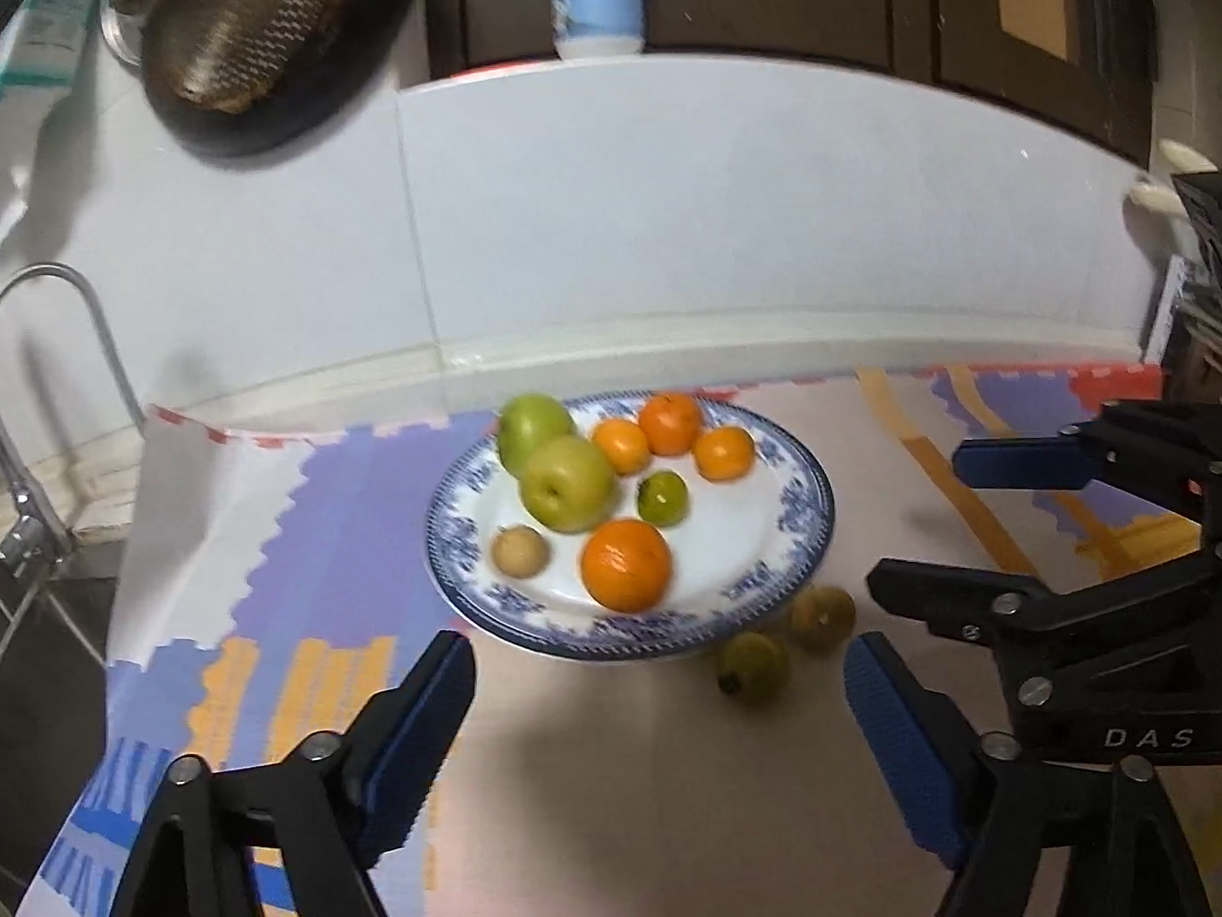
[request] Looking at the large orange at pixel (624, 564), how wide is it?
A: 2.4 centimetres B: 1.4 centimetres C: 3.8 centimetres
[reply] C: 3.8 centimetres
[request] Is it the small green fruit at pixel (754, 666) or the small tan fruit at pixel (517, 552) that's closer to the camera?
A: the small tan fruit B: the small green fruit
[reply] B: the small green fruit
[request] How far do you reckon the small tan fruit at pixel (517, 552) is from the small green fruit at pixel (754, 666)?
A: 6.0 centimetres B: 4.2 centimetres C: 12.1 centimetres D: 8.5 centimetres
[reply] C: 12.1 centimetres
